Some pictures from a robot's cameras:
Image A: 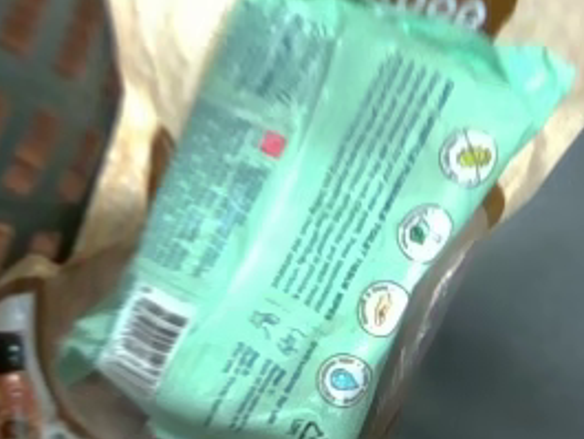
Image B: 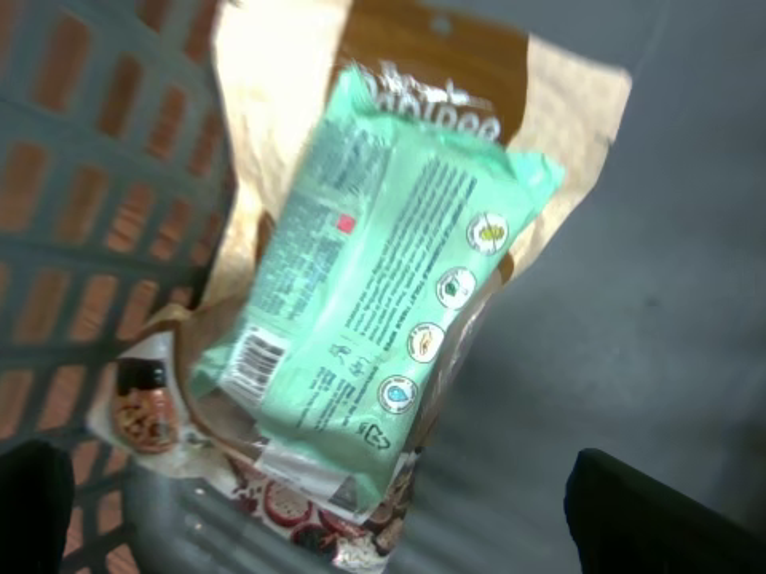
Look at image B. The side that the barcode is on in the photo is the left.
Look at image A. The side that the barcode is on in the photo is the left.
